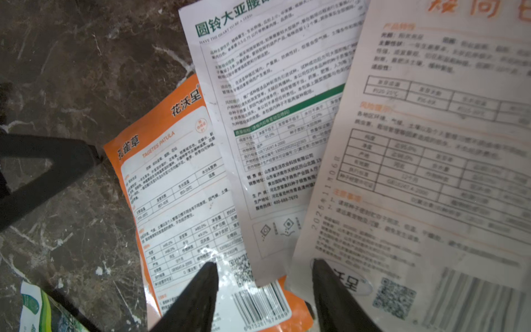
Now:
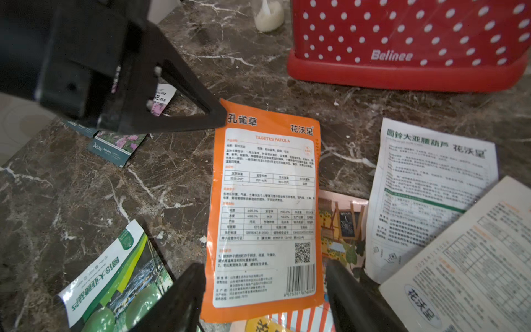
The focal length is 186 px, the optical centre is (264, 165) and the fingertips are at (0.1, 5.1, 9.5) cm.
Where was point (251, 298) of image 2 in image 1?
out of view
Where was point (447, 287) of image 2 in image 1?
[359, 230]
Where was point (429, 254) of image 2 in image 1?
[322, 195]
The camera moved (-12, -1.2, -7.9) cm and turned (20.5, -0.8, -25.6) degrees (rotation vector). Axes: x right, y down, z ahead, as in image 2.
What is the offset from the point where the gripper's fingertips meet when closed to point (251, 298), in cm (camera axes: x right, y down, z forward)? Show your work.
In image 1: out of view, so can't triangulate
Depth by eye: about 14.8 cm
Right of the camera: about -1.0 cm
Down from the camera: about 9.9 cm
From the fingertips = (right, down, depth) - fingertips = (-1.0, 9.9, 14.8) - (0.1, 5.1, 9.5) = (-1.1, 4.8, 5.3) cm
Would the fingertips close on that exact spot? no
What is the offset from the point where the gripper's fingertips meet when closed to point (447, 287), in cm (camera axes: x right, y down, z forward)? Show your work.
In image 1: (359, 230)
Lens distortion: small
With the camera's turn undone = (359, 230) rotated by (-20.5, 0.8, 25.6) degrees = (324, 369)
Shift in x = 324 - 447 = -123 px
Pixels from centre = 324 - 264 = 60 px
Depth = (focal length * move right - pixels from centre * move ahead) / shift = (186 * (-12) - 60 * (-7.9)) / (-123) = (-2232 - (-474)) / (-123) = -1758 / (-123) = 14.3 cm
Right of the camera: about 14.1 cm
Down from the camera: about 8.8 cm
From the fingertips = (right, down, depth) - fingertips = (14.1, 8.8, 14.3) - (0.1, 5.1, 9.5) = (14.0, 3.7, 4.8) cm
Would the fingertips close on that exact spot? no
